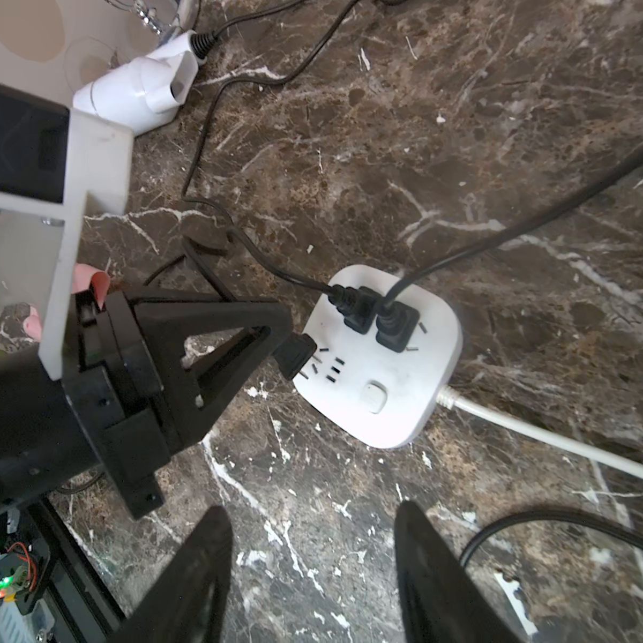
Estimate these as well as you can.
| the square white power strip left-right relation to gripper | right |
| gripper tip distance to the small black plug at (292, 353) | 12.3 centimeters |
| the square white power strip distance to camera | 22.4 centimeters |
